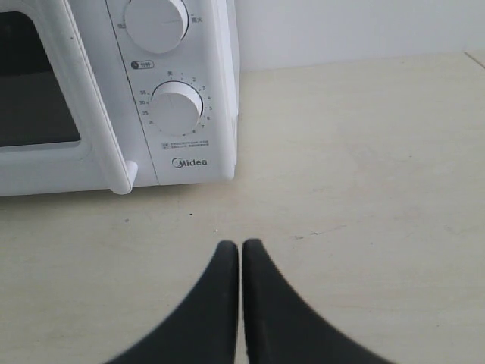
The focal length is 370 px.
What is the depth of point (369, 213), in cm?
37.1
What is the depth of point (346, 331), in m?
0.28
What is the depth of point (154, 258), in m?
0.35
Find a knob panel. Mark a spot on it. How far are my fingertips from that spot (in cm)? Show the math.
Where the fingertips would meet: pixel (239, 266), depth ≈ 12.0 cm
Knob panel: pixel (176, 108), depth ≈ 32.7 cm
Ahead = object depth - fingertip depth = 32.7 - 12.0 = 20.7 cm
Right of the fingertips ≈ -5.6 cm
Down from the fingertips ≈ -8.3 cm
Distance = sqrt(ahead^2 + right^2 + down^2) = sqrt(20.7^2 + (-5.6)^2 + (-8.3)^2) = 23.0 cm
